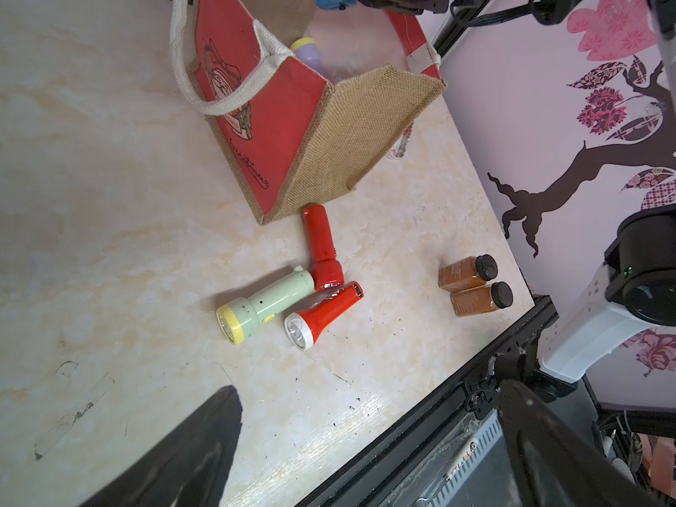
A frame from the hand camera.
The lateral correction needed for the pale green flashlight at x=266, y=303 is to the left.
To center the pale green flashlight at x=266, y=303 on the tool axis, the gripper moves 123 millimetres to the left and 130 millimetres down.
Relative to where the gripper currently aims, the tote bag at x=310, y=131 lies 55 millimetres to the left and 55 millimetres up.
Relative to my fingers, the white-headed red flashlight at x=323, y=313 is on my left.
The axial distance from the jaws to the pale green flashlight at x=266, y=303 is 215 millimetres.
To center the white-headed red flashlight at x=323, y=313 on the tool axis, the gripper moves 59 millimetres to the left and 160 millimetres down.
